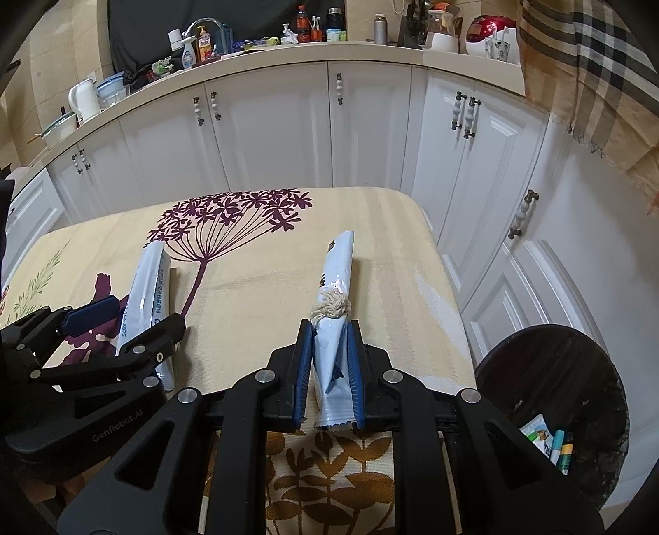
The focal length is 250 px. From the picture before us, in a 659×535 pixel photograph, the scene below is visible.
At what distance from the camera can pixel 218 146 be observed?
2.741 feet

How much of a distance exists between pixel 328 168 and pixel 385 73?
0.45 metres

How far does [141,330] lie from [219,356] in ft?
0.17

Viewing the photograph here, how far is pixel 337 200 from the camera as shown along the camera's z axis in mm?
224

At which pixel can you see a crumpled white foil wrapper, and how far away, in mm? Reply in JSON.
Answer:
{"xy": [335, 271], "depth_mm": 139}

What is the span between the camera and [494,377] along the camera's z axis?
0.729 feet

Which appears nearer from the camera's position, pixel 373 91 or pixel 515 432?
pixel 515 432

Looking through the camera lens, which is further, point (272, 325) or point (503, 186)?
point (503, 186)

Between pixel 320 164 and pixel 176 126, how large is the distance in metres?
0.61

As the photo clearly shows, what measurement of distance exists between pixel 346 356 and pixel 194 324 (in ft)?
0.34

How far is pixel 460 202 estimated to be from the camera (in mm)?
662

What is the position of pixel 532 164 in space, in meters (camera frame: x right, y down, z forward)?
(0.385, -0.193, 0.342)

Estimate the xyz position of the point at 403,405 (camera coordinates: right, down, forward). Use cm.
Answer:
(2.1, 4.0, 6.3)

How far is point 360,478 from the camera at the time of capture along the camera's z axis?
8.3 cm

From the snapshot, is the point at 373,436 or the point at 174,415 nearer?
the point at 174,415

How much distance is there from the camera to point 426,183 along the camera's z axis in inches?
35.18

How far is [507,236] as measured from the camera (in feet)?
1.51

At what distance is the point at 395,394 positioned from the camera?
0.229ft
